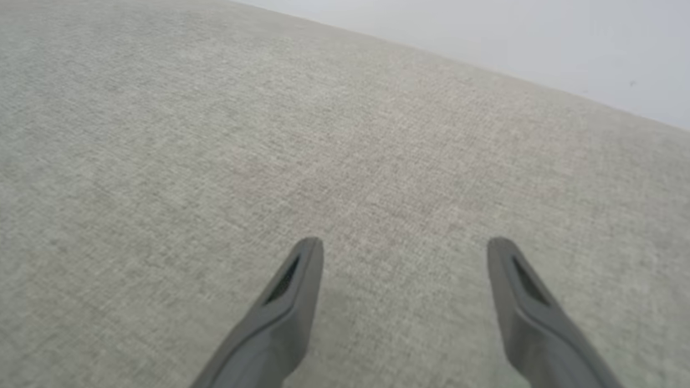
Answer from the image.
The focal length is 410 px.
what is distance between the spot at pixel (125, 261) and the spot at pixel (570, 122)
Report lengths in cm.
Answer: about 21.2 cm
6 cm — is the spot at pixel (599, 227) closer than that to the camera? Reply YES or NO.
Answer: NO
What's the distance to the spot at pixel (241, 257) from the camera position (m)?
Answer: about 0.124 m
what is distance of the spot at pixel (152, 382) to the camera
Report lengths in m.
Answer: about 0.094 m
